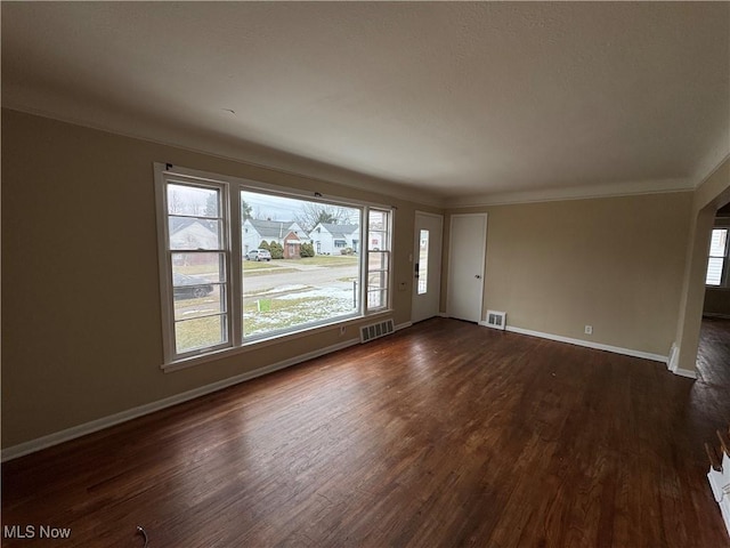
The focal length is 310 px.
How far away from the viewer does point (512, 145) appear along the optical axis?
2.82 meters

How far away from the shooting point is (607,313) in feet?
14.6

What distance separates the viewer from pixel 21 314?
2.03 meters

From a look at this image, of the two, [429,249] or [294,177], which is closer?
[294,177]

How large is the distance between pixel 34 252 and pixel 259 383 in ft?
6.83

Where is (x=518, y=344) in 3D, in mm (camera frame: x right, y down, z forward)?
(2346, 1073, 4688)

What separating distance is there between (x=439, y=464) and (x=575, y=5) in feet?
8.29

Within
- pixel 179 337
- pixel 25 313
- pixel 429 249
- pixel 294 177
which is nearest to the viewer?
pixel 25 313

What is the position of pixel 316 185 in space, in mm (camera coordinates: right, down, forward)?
(-609, -1111, 3852)

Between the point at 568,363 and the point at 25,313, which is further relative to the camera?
the point at 568,363

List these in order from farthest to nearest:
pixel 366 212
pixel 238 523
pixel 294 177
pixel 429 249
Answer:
pixel 429 249, pixel 366 212, pixel 294 177, pixel 238 523

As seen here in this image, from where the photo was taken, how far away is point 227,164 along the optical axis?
9.85 ft

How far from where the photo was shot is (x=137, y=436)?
2322 mm

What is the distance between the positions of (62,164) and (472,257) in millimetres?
5572

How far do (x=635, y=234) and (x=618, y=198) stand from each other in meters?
0.55

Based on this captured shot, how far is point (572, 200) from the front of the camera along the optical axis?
4660 mm

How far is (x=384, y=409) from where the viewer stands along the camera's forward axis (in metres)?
2.77

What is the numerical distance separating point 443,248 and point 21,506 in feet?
19.6

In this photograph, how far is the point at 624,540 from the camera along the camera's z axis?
1569 mm

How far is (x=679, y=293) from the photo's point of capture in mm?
3955

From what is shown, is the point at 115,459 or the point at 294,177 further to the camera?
the point at 294,177

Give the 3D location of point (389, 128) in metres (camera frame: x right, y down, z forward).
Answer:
(0.20, -1.19, 2.51)

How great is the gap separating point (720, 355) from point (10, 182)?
791 centimetres
